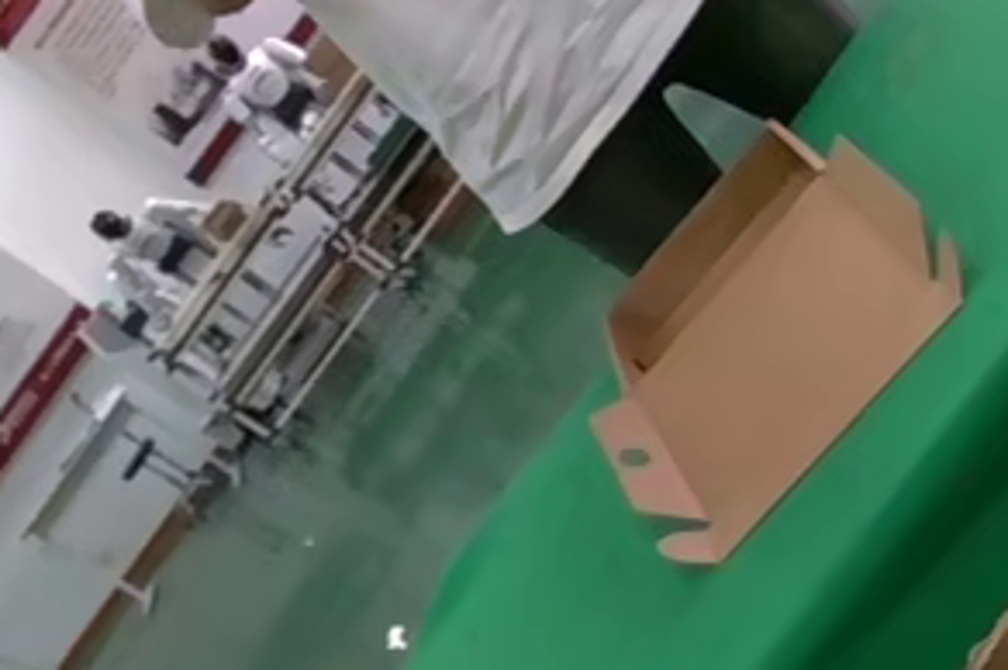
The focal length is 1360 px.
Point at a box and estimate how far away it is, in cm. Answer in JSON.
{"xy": [799, 288], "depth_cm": 102.5}
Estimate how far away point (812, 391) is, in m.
0.936
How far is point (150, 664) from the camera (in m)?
7.129
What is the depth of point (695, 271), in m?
1.254
